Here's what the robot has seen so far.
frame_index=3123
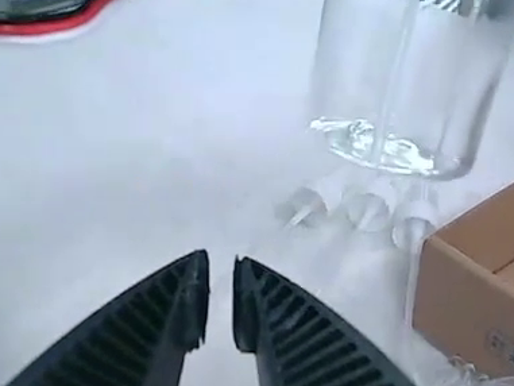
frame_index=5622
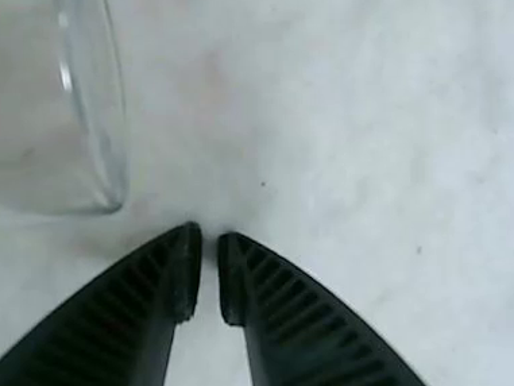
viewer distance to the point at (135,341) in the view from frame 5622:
0.103 meters.
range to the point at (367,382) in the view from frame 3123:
0.094 meters.
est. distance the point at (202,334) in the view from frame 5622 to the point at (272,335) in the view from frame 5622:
0.057 meters.
